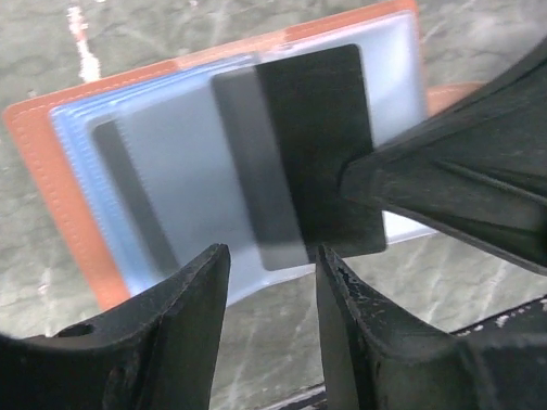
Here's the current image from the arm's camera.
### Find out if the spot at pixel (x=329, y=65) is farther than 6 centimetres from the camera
Yes

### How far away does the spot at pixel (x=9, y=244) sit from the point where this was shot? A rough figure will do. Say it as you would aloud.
Fifteen centimetres

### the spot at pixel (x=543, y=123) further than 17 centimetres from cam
No

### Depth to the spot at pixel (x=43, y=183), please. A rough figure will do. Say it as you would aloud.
Fifteen centimetres

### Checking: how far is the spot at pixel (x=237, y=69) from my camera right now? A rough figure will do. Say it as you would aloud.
Sixteen centimetres

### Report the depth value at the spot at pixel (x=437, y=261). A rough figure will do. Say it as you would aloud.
Twenty-four centimetres

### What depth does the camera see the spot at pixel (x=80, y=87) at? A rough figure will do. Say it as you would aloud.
Fifteen centimetres

